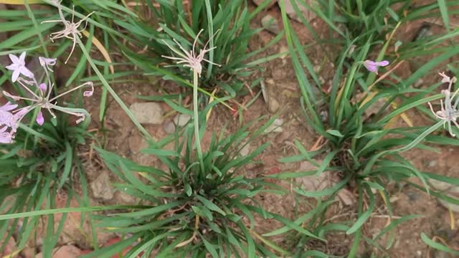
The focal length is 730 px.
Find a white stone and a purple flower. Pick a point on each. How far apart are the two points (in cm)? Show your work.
White stone: at (148, 112), depth: about 101.8 cm
Purple flower: at (19, 67), depth: about 70.2 cm
Offset in the image plane: about 9.7 cm
Depth offset = 101.8 - 70.2 = 31.6 cm
Distance = sqrt(offset in the image plane^2 + depth offset^2) = sqrt(9.7^2 + 31.6^2) = 33.1 cm
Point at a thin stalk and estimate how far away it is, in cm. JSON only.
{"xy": [196, 119], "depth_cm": 72.4}
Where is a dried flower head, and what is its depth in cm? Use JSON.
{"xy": [447, 105], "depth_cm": 65.5}
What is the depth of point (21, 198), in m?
0.97
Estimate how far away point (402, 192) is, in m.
1.01
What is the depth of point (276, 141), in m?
1.01
